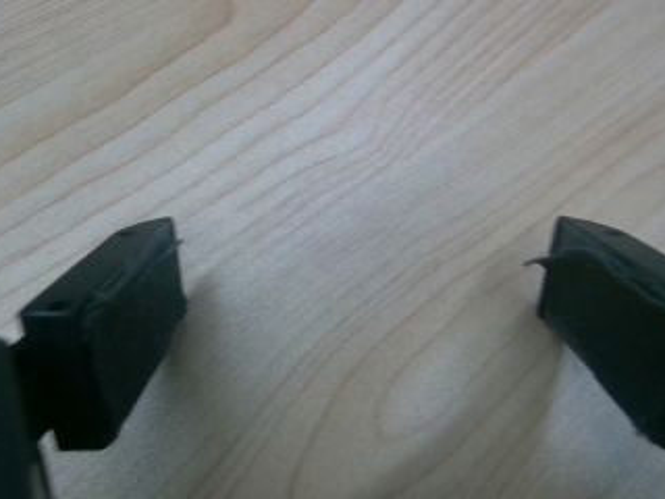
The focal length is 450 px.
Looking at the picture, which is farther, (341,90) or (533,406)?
(341,90)

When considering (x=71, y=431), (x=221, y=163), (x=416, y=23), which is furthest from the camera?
(x=416, y=23)

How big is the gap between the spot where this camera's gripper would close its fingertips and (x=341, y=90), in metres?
0.050

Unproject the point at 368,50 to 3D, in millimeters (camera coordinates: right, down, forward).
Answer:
(11, -59, 135)

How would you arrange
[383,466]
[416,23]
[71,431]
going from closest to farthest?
1. [71,431]
2. [383,466]
3. [416,23]

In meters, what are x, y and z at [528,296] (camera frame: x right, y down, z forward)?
(0.044, 0.011, 0.102)

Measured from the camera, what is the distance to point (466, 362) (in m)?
0.096

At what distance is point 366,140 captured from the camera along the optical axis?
12.1 cm

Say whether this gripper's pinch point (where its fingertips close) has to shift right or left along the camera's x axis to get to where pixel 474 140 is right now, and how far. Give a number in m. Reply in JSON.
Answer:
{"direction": "right", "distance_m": 0.029}

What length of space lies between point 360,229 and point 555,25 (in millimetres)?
93

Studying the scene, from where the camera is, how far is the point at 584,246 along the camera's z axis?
0.076 m

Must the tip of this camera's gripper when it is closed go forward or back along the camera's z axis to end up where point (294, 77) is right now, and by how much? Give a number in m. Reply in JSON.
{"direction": "forward", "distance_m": 0.019}

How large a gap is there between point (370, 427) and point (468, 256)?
44mm

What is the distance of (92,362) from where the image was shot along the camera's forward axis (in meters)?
0.063

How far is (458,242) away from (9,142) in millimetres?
123

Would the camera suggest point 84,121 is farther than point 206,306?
Yes

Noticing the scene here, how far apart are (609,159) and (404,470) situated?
0.093 metres

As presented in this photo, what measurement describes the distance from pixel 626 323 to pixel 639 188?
0.062 meters

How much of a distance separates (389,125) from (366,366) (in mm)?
65

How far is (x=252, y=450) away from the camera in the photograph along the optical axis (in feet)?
0.292

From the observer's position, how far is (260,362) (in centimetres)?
9.6

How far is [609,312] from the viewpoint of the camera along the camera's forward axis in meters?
0.070

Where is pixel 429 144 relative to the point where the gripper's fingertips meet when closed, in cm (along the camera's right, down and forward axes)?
(1.7, -3.0, 0.8)

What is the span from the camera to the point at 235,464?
0.088 meters

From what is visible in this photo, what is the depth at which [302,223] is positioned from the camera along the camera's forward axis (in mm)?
110

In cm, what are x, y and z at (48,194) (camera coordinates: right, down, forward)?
(-7.3, -1.4, 11.5)

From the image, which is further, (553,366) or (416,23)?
(416,23)
